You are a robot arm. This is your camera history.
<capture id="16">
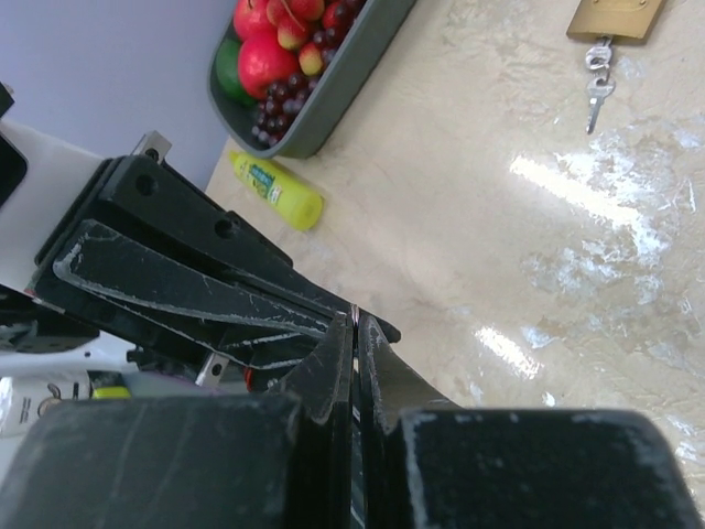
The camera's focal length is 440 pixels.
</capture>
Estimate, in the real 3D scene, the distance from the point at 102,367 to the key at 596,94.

approximately 0.508 meters

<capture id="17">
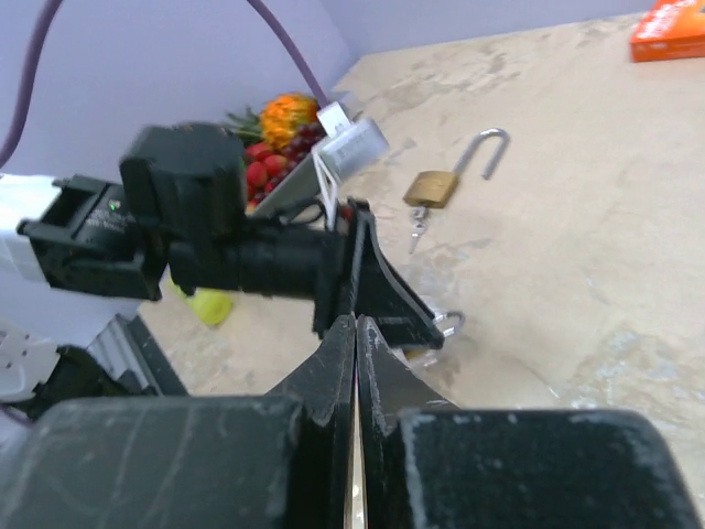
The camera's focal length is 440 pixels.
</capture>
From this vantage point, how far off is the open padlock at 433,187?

approximately 0.516 meters

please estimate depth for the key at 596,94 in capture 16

approximately 0.329 meters

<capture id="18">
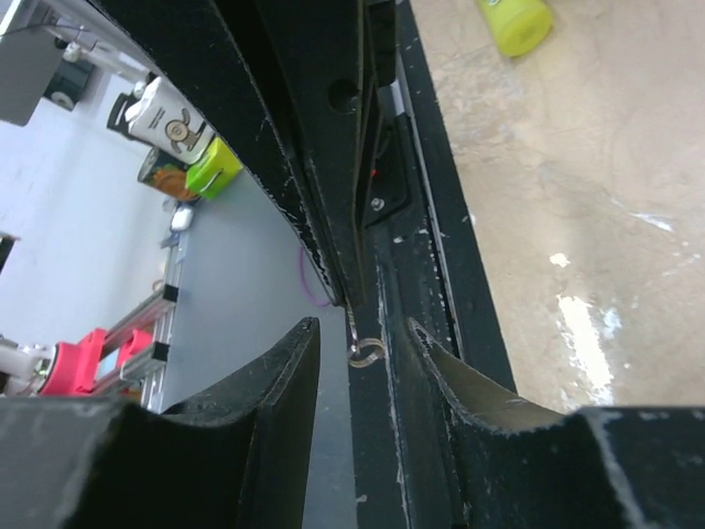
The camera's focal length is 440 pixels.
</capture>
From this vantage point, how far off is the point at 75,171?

approximately 2.294 meters

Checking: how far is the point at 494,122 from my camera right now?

approximately 0.399 meters

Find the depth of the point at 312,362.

approximately 0.122 meters

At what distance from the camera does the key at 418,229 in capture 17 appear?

approximately 0.508 meters

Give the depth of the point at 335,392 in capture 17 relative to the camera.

approximately 0.080 meters

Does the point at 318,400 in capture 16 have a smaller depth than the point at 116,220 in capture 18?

yes

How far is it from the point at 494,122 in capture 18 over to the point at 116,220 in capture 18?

approximately 2.454 meters

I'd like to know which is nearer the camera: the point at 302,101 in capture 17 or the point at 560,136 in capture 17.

the point at 560,136 in capture 17

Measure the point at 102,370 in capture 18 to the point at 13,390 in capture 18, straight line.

approximately 0.147 meters

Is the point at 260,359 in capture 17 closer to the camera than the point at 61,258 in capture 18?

yes

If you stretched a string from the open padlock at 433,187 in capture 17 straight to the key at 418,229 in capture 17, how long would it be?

approximately 0.055 meters

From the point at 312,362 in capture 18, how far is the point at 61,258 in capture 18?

approximately 2.499 meters

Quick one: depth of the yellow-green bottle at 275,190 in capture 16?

approximately 0.517 meters

